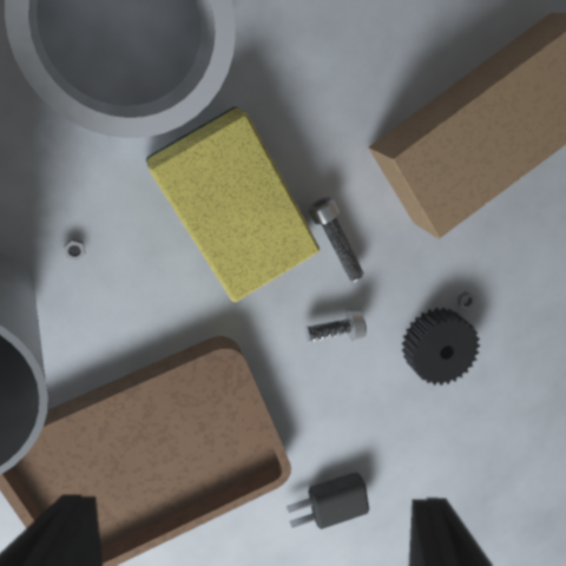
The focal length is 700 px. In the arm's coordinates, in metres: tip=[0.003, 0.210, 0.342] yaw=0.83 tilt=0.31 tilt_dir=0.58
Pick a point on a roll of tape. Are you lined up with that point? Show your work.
Roll of tape: at (126, 116)
Going straight down, the gripper lands at: (141, 169)
Offset right in the image: about -0.006 m
Offset up in the image: about 0.033 m
Image right, in the arm's axes = (cos(yaw), sin(yaw)) = (cos(0.83), sin(0.83)) = (0.675, 0.738)
Image up, in the arm's axes = (-sin(yaw), cos(yaw)) = (-0.738, 0.675)
Move = offset right * image right + offset up * image up = -0.006 * (0.675, 0.738) + 0.033 * (-0.738, 0.675) = (-0.028, 0.018) m
New position = tip + move = (0.003, 0.210) + (-0.028, 0.018) = (-0.025, 0.228) m
Length of the move = sqrt((-0.028)^2 + 0.018^2) = 0.033 m
Lined up (within 0.02 m)? 0.033 >= 0.02, so no
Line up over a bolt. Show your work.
Bolt: at (336, 236)
Going straight down, the gripper lands at: (141, 169)
Offset right in the image: about 0.104 m
Offset up in the image: about -0.041 m
Image right, in the arm's axes = (cos(yaw), sin(yaw)) = (cos(0.83), sin(0.83)) = (0.675, 0.738)
Image up, in the arm's axes = (-sin(yaw), cos(yaw)) = (-0.738, 0.675)
Move = offset right * image right + offset up * image up = 0.104 * (0.675, 0.738) + (-0.041) * (-0.738, 0.675) = (0.100, 0.049) m
New position = tip + move = (0.003, 0.210) + (0.100, 0.049) = (0.103, 0.259) m
Length of the move = sqrt(0.100^2 + 0.049^2) = 0.111 m
Lined up before moving (within 0.02 m)? 0.111 >= 0.02, so no
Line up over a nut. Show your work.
Nut: at (72, 255)
Going straight down, the gripper lands at: (141, 169)
Offset right in the image: about -0.039 m
Offset up in the image: about -0.042 m
Image right, in the arm's axes = (cos(yaw), sin(yaw)) = (cos(0.83), sin(0.83)) = (0.675, 0.738)
Image up, in the arm's axes = (-sin(yaw), cos(yaw)) = (-0.738, 0.675)
Move = offset right * image right + offset up * image up = -0.039 * (0.675, 0.738) + (-0.042) * (-0.738, 0.675) = (0.005, -0.057) m
New position = tip + move = (0.003, 0.210) + (0.005, -0.057) = (0.008, 0.153) m
Length of the move = sqrt(0.005^2 + (-0.057)^2) = 0.057 m
Lined up before moving (within 0.02 m)? 0.057 >= 0.02, so no
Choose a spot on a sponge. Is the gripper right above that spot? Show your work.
Sponge: at (234, 203)
Going straight down, the gripper lands at: (141, 169)
Offset right in the image: about 0.043 m
Offset up in the image: about -0.015 m
Image right, in the arm's axes = (cos(yaw), sin(yaw)) = (cos(0.83), sin(0.83)) = (0.675, 0.738)
Image up, in the arm's axes = (-sin(yaw), cos(yaw)) = (-0.738, 0.675)
Move = offset right * image right + offset up * image up = 0.043 * (0.675, 0.738) + (-0.015) * (-0.738, 0.675) = (0.040, 0.022) m
New position = tip + move = (0.003, 0.210) + (0.040, 0.022) = (0.043, 0.232) m
Length of the move = sqrt(0.040^2 + 0.022^2) = 0.046 m
Lined up (within 0.02 m)? 0.046 >= 0.02, so no
